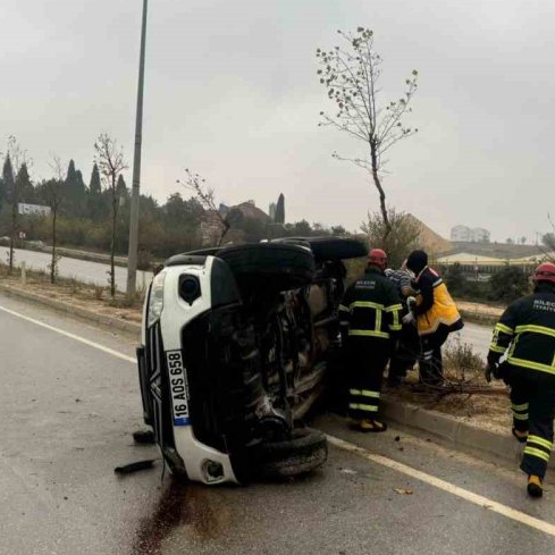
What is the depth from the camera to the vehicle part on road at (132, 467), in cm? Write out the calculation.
Opposite edges: (113, 472), (155, 462)
Physical size across the line of sight ≈ 31.2 cm
Size in the image = √((155 − 113)² + (472 − 462)²) = 43 px
Focal length ≈ 720 px
Distance from the camera = focal length × physical size ÷ size in the image = 720 × 31.2 ÷ 43 = 522.4 cm
